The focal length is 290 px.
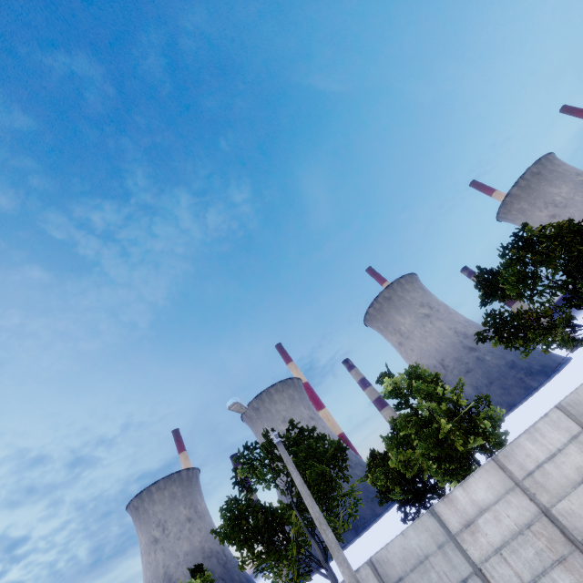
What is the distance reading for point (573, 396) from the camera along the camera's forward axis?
1027 centimetres

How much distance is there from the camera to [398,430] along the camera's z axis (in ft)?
52.3

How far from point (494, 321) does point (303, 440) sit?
11.9 meters

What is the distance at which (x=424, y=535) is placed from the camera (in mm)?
10195

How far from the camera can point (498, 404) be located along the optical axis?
65500 mm

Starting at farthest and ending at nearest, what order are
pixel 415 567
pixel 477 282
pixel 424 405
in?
pixel 477 282 → pixel 424 405 → pixel 415 567

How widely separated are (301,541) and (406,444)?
8.07m

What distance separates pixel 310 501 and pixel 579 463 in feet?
29.7

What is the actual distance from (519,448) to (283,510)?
1071cm

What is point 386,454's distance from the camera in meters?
17.0

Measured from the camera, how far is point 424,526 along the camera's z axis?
10.3 m

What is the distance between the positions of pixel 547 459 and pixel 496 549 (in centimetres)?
337

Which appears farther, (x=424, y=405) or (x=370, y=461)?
(x=370, y=461)

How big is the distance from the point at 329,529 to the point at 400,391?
7229 mm

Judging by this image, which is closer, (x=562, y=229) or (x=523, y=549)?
(x=523, y=549)

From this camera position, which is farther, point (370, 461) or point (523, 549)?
point (370, 461)

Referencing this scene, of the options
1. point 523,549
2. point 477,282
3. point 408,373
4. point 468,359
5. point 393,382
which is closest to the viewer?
point 523,549

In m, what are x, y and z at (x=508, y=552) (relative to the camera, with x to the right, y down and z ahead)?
(6.91, 8.30, 9.27)

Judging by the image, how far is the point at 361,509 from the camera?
69188mm

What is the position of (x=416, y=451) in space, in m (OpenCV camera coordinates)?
(6.59, 8.41, 15.34)

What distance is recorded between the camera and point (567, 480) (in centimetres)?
945

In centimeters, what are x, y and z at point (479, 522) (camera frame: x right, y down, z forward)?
(633, 777, 980)

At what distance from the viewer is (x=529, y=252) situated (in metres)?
14.1
